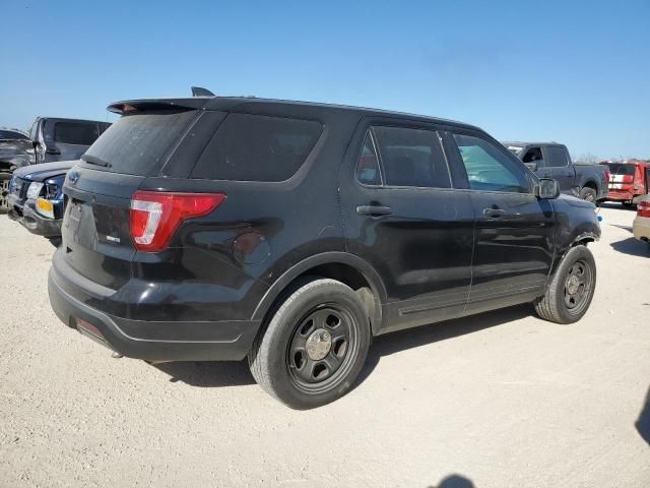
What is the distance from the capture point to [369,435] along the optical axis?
2889mm

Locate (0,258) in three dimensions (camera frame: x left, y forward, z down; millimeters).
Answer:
(4192, 6430, 190)

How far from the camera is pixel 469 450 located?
2764mm

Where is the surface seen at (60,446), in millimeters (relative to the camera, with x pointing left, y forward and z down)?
(1402, 2637, 1073)

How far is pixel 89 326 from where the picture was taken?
2758mm

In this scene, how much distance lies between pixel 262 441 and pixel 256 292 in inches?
33.1

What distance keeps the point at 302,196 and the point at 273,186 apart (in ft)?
0.61

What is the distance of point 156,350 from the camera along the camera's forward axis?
265 centimetres

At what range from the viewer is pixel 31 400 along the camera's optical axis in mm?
3066

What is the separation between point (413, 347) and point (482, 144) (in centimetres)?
182

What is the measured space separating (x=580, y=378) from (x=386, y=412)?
1632mm

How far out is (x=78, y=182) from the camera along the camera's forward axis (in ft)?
10.1

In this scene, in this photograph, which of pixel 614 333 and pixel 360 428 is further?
pixel 614 333

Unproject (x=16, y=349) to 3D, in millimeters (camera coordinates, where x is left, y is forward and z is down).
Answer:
(2318, 3742, 790)

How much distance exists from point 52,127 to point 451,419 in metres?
10.2

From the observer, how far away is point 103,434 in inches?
109

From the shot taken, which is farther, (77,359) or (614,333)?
(614,333)

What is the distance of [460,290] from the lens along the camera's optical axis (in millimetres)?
3820

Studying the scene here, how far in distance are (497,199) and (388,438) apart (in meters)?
2.18

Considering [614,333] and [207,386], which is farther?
[614,333]

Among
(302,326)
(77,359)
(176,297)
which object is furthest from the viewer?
(77,359)

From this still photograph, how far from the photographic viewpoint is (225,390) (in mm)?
3342

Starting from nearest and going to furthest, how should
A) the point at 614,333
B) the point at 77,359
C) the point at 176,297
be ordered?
the point at 176,297, the point at 77,359, the point at 614,333
